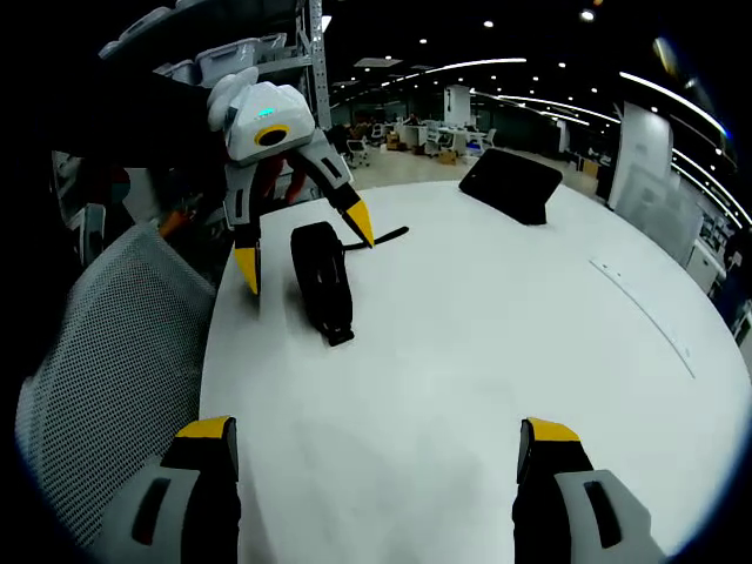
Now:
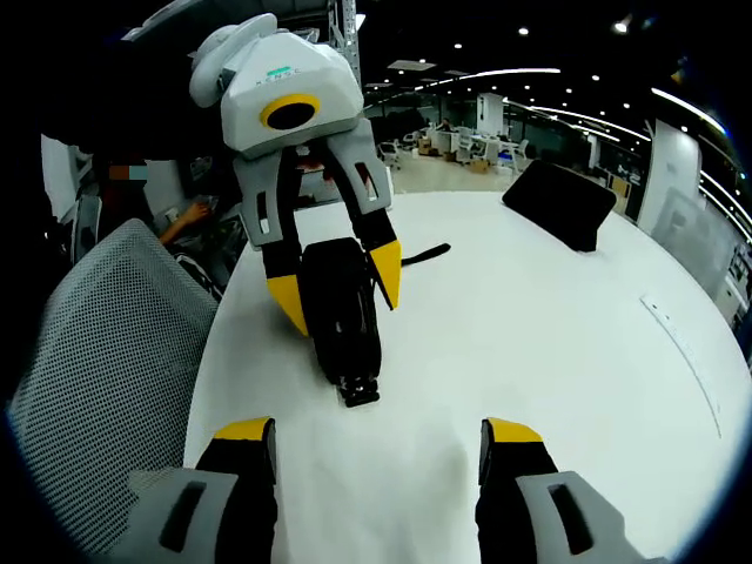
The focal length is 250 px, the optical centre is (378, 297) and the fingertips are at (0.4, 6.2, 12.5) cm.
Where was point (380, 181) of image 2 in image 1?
[341, 168]
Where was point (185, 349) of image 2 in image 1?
[190, 335]
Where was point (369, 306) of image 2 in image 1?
[341, 268]
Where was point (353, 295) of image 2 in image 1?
[329, 260]
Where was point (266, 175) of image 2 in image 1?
[245, 177]
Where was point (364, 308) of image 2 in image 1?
[338, 269]
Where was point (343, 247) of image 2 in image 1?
[320, 227]
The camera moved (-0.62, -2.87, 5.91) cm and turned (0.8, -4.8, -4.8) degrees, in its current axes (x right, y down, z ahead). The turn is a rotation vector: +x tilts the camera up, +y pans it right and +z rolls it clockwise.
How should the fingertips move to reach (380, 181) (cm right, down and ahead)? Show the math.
In image 1: (341, 168)
Lens distortion: small
With the camera's turn undone = (341, 168) rotated by (-0.8, 4.8, 4.8) degrees = (373, 172)
Parallax in y = 172 - 181 = -9 px, too small to triangulate
Depth by eye ~ 14.5 cm
Right of the camera ~ 0.1 cm
Down from the camera ~ -7.3 cm
Offset = (right, down, depth) - fingertips = (0.1, -7.3, 14.5) - (0.4, 6.2, 12.5) = (-0.3, -13.5, 2.0) cm
Between the fingers? no
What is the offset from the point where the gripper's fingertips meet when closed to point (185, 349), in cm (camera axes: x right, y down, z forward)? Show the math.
In image 1: (190, 335)
Lens distortion: too large to triangulate
Depth by eye ~ 21.9 cm
Right of the camera ~ -22.2 cm
Down from the camera ~ 6.0 cm
Offset = (right, down, depth) - fingertips = (-22.2, 6.0, 21.9) - (0.4, 6.2, 12.5) = (-22.6, -0.2, 9.4) cm
Between the fingers? no
